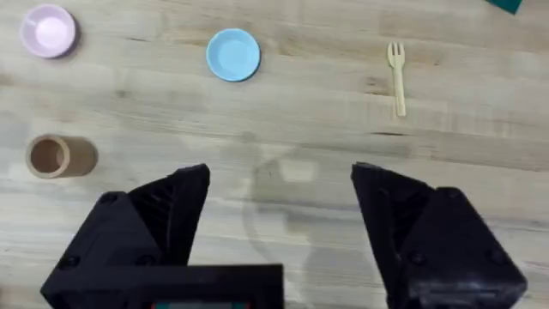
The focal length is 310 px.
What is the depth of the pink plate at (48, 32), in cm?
44.4
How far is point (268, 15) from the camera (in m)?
0.479
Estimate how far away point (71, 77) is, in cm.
46.6
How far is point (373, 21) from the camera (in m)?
0.484
